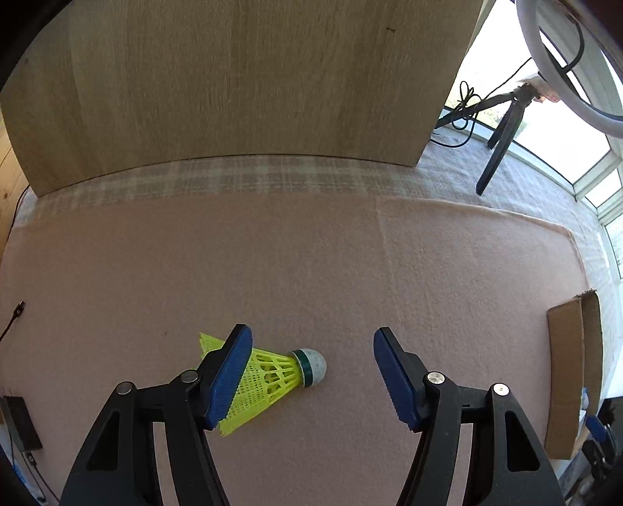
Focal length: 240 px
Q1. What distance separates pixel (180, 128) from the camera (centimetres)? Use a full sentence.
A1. Relative to the camera, pixel (180, 128) sits at a depth of 17.6 centimetres.

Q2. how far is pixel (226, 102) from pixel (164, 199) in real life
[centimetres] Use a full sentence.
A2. Taking depth into account, pixel (164, 199) and pixel (226, 102) are 10.6 centimetres apart.

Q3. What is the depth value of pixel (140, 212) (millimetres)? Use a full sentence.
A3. The camera is separated from pixel (140, 212) by 181 millimetres.

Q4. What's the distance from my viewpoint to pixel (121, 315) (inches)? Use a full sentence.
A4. The distance between the lens and pixel (121, 315) is 5.7 inches.

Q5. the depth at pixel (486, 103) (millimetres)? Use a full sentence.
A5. From the lens, pixel (486, 103) is about 217 millimetres away.

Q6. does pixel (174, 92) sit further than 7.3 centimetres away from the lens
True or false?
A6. True

